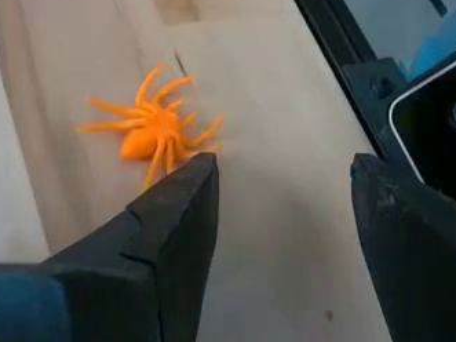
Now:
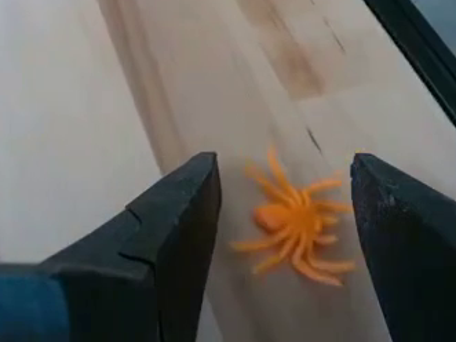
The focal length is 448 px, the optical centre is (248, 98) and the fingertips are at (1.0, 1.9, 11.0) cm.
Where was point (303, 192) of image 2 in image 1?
[154, 100]
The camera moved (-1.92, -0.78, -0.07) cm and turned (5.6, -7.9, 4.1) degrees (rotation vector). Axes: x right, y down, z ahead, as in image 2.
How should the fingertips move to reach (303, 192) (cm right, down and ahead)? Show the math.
Match in image 1: (154, 100)
Lens distortion: small
With the camera's turn undone = (154, 100) rotated by (-5.6, 7.9, -4.1) degrees = (219, 148)
Shift in x = 219 − 303 = -84 px
Pixels from centre = 219 − 248 = -29 px
Depth = (focal length × move right − pixels from centre × move ahead) / shift = (448 × (-1.92) − (-29) × (-0.07)) / (-84) = (-860.16 − 2.03) / (-84) = -862.19 / (-84) = 10.3 cm
Right of the camera = (x − centre x) × depth / focal length = (303 − 248) × 10.3 / 448 = 1.3 cm
Down from the camera = (y − centre y) × depth / focal length = (192 − 98) × 10.3 / 448 = 2.2 cm
From the fingertips = (right, down, depth) − fingertips = (1.3, 2.2, 10.3) − (1.0, 1.9, 11.0) = (0.3, 0.3, -0.7) cm
Between the fingers? yes
